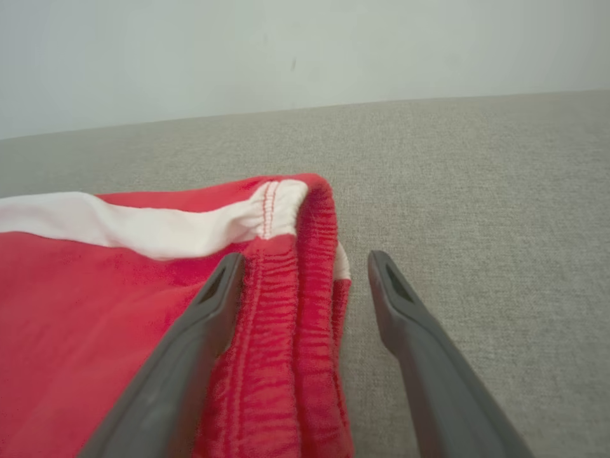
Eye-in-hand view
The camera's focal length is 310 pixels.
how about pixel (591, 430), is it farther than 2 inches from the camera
yes
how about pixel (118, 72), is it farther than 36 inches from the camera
no
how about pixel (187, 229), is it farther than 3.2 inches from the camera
yes
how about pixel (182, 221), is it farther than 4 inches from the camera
yes
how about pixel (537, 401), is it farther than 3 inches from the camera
yes
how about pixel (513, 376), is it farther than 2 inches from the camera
yes
